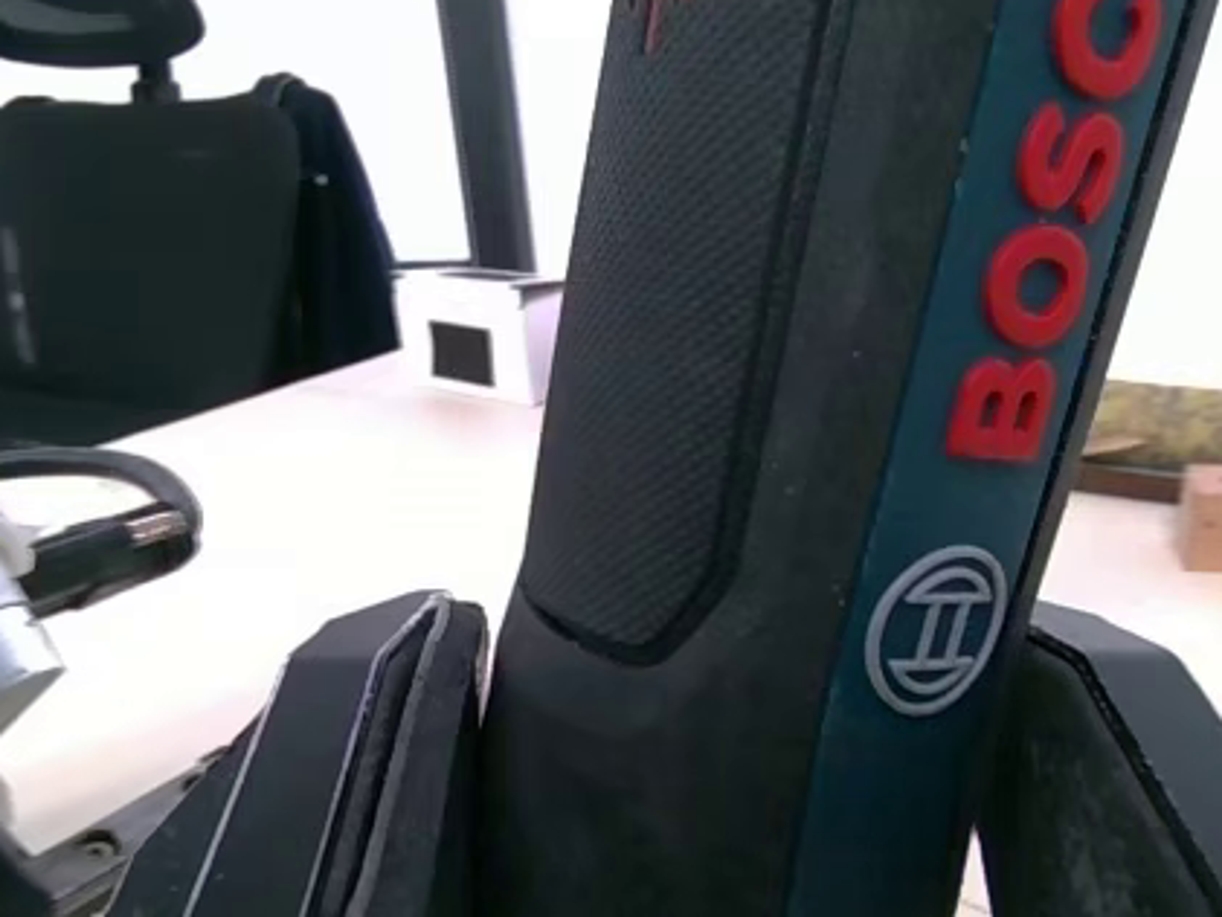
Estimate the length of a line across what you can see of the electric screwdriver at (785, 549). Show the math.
Actual size ≈ 3.2 cm
Edge pixels: (534, 504), (1031, 593)
Size in pixels = √((1031 - 534)² + (593 - 504)²) = 505 px
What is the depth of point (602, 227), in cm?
6.9
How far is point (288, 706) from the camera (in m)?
0.071
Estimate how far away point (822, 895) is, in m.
0.072
